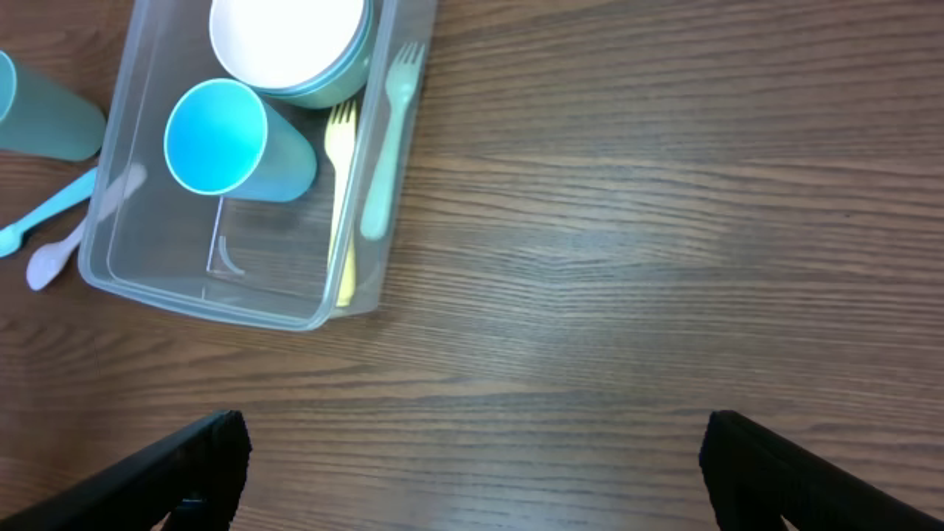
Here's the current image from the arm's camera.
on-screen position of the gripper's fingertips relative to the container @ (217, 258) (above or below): below
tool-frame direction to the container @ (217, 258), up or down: down
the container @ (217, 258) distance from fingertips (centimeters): 37
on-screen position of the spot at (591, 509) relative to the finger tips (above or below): below
